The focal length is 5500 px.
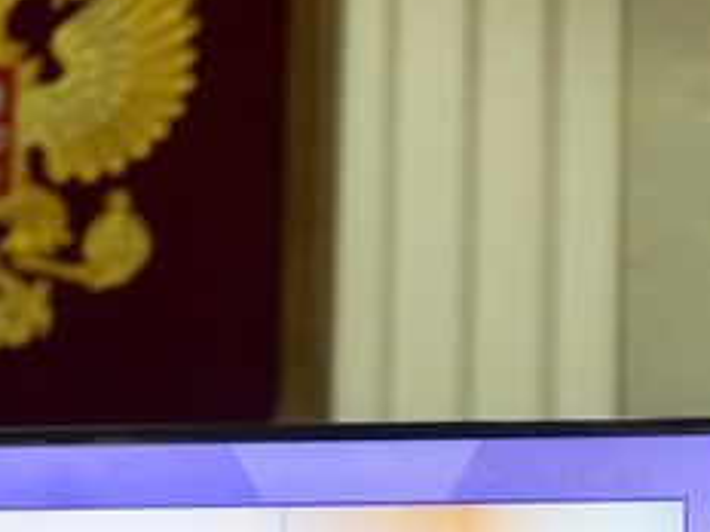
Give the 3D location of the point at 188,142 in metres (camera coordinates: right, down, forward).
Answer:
(-0.20, -0.15, 6.55)

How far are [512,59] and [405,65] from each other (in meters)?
0.14

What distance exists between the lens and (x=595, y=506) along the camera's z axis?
5.10 metres

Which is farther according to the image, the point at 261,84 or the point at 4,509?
the point at 261,84

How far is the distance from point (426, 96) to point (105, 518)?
1.21m

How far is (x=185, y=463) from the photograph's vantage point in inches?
209

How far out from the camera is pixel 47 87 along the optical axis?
668cm

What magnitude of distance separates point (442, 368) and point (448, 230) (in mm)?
160

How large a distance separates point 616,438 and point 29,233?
5.52 ft

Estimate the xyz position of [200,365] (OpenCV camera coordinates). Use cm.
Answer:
(-18, 12, 647)

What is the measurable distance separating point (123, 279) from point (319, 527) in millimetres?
1387

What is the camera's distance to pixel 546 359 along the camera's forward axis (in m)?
6.27

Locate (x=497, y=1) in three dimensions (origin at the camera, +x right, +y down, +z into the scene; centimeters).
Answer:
(16, -31, 639)

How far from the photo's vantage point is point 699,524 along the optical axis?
5015 millimetres

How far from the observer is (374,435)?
5207mm

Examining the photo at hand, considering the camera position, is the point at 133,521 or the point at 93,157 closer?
the point at 133,521

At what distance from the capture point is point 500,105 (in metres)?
6.35

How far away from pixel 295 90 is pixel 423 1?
183 millimetres

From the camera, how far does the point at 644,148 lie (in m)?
6.23

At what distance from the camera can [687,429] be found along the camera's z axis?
504 cm

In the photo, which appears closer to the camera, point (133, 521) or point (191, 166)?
point (133, 521)
